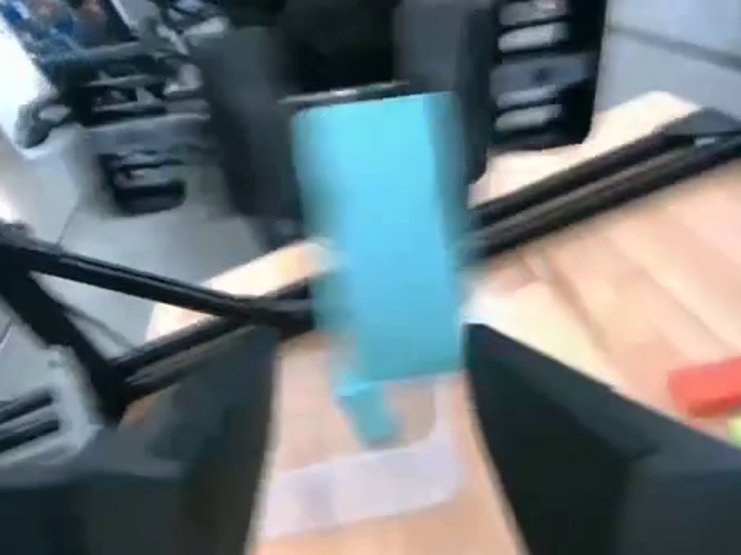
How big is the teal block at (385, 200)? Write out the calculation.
True size: about 5.8 cm
Opposite edges: (373, 101), (407, 378)
Size in pixels = sqrt((407 - 373)^2 + (378 - 101)^2) = 279 px
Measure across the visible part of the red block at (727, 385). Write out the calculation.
True size: about 3.2 cm
Opposite edges: (723, 361), (732, 408)
Size in pixels = sqrt((732 - 723)^2 + (408 - 361)^2) = 48 px
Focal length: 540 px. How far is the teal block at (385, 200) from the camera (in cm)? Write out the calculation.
Distance from the camera = focal length * true size / size in pixels = 540 * 5.8 / 279 = 11.2 cm
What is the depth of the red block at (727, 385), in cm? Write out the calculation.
Distance from the camera = focal length * true size / size in pixels = 540 * 3.2 / 48 = 36.0 cm
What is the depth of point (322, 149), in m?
0.110
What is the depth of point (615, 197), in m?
0.550
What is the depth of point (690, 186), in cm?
53.4
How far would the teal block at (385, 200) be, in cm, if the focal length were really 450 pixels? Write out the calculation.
Distance from the camera = focal length * true size / size in pixels = 450 * 5.8 / 279 = 9.4 cm
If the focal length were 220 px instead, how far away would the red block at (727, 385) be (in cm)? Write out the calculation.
Distance from the camera = focal length * true size / size in pixels = 220 * 3.2 / 48 = 14.7 cm
